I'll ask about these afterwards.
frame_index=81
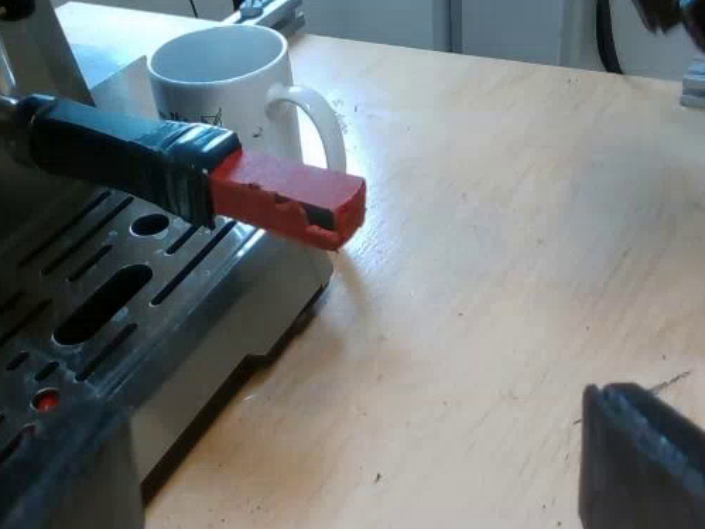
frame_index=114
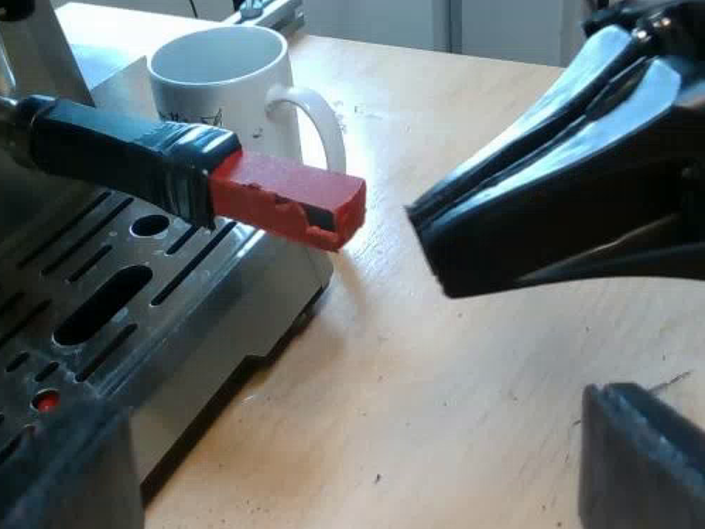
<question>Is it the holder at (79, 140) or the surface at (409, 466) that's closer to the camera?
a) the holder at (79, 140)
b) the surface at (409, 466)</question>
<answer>a) the holder at (79, 140)</answer>
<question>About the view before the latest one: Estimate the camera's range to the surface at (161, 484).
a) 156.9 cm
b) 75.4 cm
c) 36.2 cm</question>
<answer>c) 36.2 cm</answer>
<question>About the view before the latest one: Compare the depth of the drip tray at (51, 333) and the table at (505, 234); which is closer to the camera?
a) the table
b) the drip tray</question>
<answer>b) the drip tray</answer>
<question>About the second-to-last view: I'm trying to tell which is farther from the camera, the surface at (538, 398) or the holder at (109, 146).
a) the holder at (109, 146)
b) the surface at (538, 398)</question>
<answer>b) the surface at (538, 398)</answer>
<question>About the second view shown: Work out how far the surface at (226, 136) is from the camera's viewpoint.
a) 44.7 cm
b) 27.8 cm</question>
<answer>b) 27.8 cm</answer>
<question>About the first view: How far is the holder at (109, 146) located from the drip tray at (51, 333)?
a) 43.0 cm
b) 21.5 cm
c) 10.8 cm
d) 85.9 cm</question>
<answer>c) 10.8 cm</answer>
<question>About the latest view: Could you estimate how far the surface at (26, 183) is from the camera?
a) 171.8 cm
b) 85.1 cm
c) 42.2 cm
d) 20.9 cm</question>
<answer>c) 42.2 cm</answer>
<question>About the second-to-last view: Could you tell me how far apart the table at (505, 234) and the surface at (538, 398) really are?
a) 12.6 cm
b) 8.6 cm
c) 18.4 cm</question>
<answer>a) 12.6 cm</answer>
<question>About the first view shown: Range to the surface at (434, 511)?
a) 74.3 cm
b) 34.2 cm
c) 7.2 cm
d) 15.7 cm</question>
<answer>b) 34.2 cm</answer>
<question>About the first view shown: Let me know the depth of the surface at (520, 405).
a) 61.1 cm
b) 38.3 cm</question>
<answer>b) 38.3 cm</answer>
